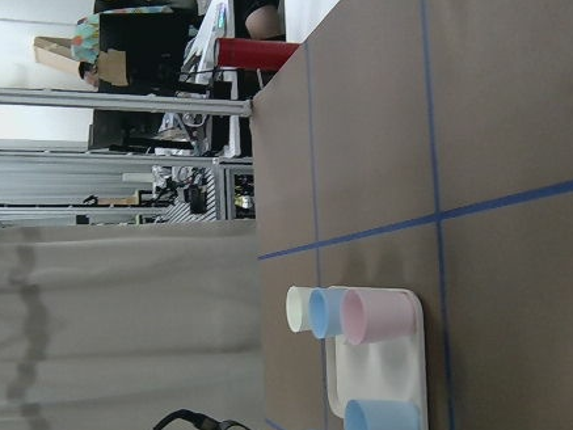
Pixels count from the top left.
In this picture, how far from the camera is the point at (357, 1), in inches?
38.6in
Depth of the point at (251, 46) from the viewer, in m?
1.392m
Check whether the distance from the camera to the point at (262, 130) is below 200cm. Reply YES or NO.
YES
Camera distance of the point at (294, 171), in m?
1.258m
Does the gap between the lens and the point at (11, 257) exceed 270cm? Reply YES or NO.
NO
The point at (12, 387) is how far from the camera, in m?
1.810m
